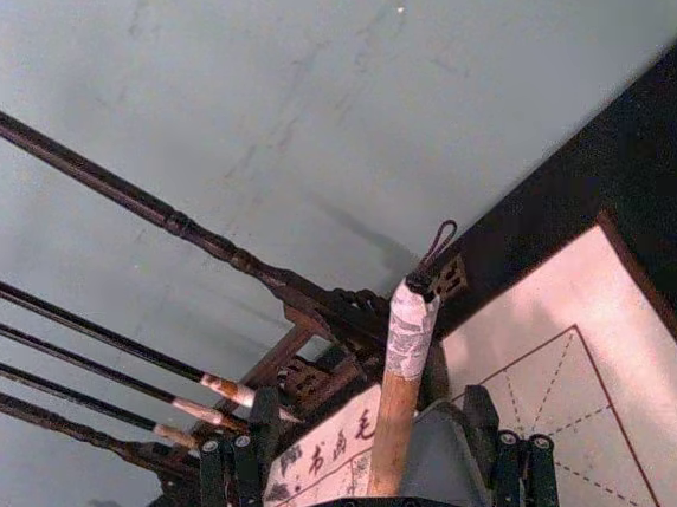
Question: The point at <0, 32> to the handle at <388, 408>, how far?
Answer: ~13.8 in

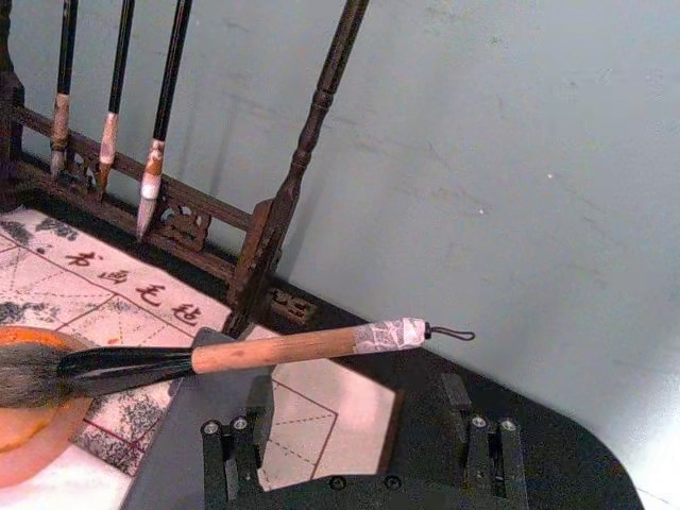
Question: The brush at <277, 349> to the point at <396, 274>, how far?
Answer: ~9.7 in

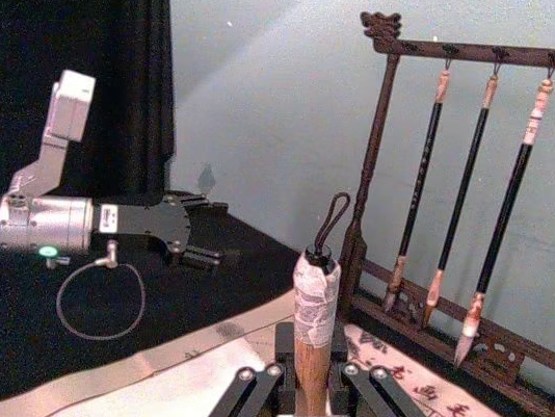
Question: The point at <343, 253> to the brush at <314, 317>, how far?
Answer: ~14.0 in

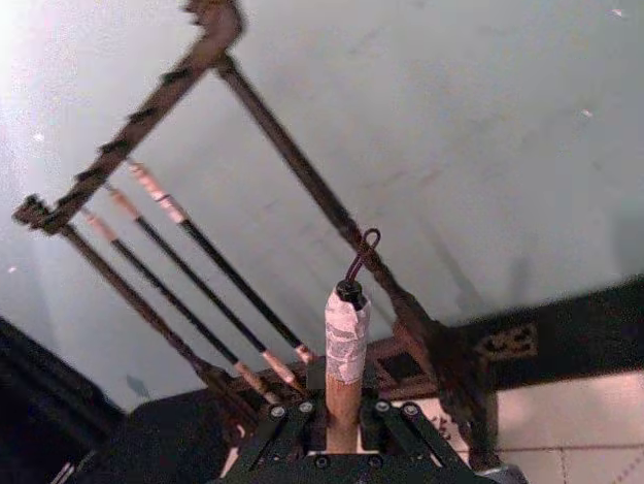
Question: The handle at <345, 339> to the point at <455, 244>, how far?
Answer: ~11.1 in

